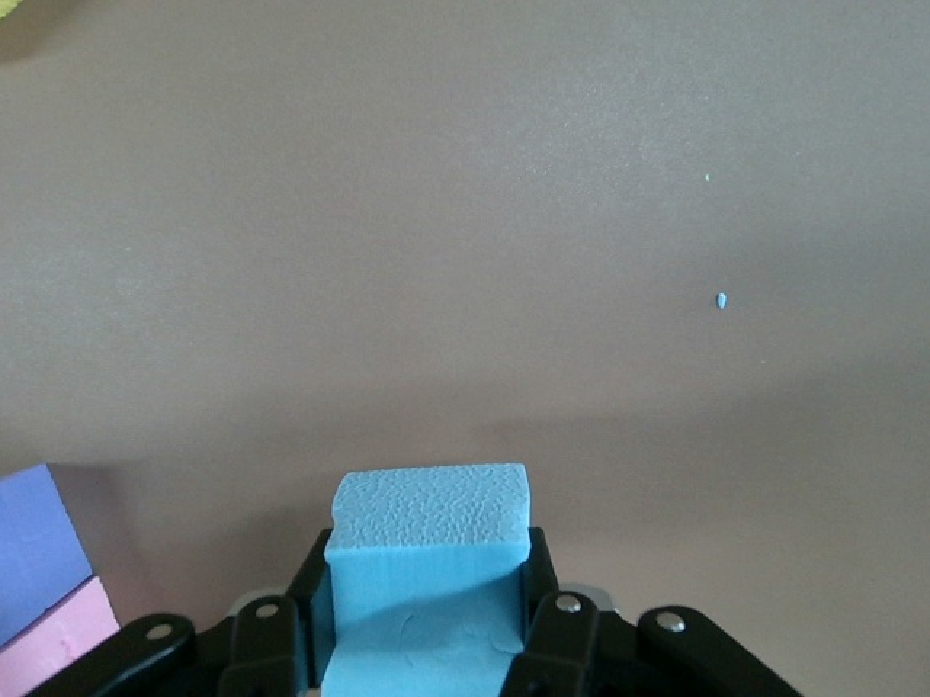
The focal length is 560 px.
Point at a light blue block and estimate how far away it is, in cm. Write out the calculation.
Location: (427, 548)
Edge pixels: (333, 580), (519, 580)
Span in pixels = 519 - 333 = 186 px
Real span ≈ 4.5 cm
Depth = focal length * real span / span in pixels = 560 * 4.5 / 186 = 13.5 cm
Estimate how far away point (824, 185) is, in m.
0.246
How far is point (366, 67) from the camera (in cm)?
24.0
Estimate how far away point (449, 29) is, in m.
0.238
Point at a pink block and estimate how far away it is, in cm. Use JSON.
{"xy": [79, 623], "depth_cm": 25.2}
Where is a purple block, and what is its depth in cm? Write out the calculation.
Location: (44, 559)
Edge pixels: (45, 465), (45, 610)
Span in pixels = 610 - 465 = 145 px
Real span ≈ 6.3 cm
Depth = focal length * real span / span in pixels = 560 * 6.3 / 145 = 24.3 cm
